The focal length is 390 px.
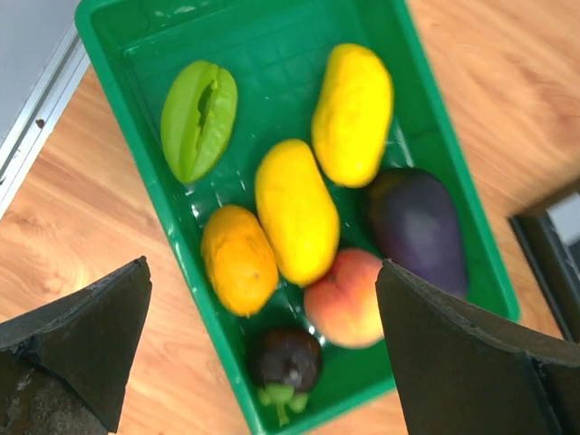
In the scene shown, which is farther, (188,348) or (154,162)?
(188,348)

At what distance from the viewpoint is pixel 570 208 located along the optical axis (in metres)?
0.375

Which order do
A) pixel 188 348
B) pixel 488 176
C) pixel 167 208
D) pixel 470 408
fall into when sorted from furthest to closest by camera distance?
pixel 488 176
pixel 188 348
pixel 167 208
pixel 470 408

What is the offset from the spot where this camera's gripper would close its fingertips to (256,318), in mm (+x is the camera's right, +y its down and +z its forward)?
(-21, 74, 209)

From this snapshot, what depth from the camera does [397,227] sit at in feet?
1.029

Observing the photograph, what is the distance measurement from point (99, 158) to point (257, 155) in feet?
0.463

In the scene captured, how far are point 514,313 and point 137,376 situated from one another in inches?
13.10

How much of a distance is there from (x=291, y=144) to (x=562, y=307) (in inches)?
12.57

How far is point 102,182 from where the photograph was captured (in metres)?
0.338

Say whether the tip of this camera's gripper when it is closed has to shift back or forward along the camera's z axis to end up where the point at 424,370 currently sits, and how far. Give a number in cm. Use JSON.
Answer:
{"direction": "back", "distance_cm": 4.3}

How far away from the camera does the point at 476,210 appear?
332 millimetres

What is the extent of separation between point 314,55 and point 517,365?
346 millimetres

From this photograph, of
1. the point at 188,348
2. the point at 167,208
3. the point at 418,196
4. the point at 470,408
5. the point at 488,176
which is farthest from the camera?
the point at 488,176

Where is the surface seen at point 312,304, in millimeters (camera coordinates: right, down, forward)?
(18, 72, 324)

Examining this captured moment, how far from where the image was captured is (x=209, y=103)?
0.304m

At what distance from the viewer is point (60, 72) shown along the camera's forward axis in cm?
34.7

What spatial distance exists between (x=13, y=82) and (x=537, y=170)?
50.2 centimetres

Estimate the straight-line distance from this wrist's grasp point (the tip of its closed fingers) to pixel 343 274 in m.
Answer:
0.179

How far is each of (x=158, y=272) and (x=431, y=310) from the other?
0.955 ft

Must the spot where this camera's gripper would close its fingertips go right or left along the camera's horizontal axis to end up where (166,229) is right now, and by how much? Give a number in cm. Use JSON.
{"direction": "left", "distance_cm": 8.2}

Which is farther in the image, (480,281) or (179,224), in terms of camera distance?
(480,281)

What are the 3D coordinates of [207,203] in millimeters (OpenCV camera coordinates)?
(-74, -13, 350)

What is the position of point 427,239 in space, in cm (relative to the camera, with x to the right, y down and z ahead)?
(10.7, 1.7, 31.2)

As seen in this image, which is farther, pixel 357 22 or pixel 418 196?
pixel 357 22

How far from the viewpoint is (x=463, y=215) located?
0.342 metres

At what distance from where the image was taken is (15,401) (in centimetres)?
6.4

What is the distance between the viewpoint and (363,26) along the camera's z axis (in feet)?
1.214
